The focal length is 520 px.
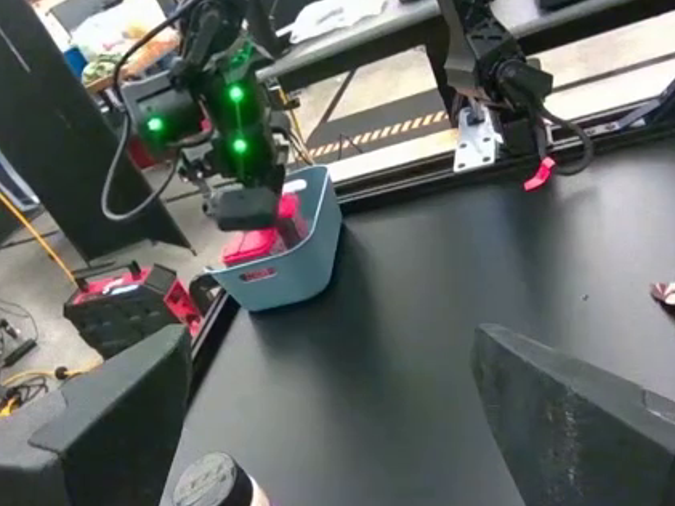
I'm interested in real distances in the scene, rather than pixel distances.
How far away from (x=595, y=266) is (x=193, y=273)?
2.464 metres

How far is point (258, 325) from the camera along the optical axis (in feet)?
1.951

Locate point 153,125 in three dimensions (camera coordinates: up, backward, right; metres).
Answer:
(0.123, -0.487, -0.179)

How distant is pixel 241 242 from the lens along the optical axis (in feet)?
1.989

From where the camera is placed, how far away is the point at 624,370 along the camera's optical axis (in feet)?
1.258

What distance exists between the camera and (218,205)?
20.89 inches

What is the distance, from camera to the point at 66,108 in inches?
102.37

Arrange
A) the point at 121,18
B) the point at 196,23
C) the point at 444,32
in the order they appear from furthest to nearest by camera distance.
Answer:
the point at 121,18 > the point at 444,32 > the point at 196,23

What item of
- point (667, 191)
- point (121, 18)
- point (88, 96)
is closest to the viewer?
point (667, 191)

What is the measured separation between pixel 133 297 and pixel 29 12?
1.532 meters

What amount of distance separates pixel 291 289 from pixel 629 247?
1.070ft

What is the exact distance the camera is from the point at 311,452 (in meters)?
0.425

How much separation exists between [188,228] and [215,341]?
8.967 ft

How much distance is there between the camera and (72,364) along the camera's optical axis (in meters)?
2.491

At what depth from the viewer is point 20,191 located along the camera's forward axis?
138.79 inches

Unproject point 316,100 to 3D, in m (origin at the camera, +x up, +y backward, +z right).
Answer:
(1.162, -3.950, -0.168)

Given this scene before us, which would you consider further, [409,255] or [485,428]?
[409,255]

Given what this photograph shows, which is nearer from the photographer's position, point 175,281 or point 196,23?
point 196,23

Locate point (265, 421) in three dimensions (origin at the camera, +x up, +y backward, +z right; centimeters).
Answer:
(-15.6, -47.3, -6.7)

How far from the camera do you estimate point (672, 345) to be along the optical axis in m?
0.384

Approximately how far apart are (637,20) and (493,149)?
38.4 centimetres

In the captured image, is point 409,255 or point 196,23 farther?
point 409,255

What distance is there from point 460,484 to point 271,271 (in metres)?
0.295
